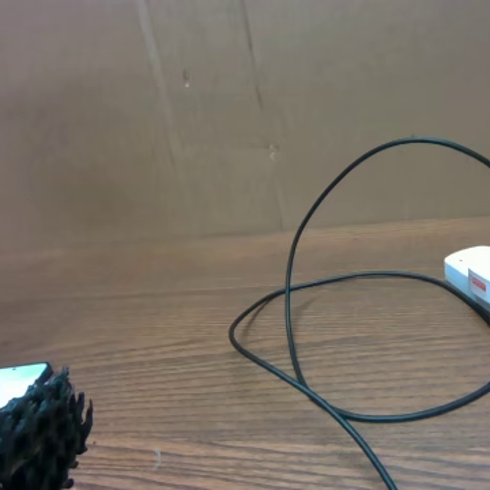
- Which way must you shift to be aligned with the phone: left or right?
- Pretty sure it's left.
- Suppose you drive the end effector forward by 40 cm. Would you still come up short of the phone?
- No.
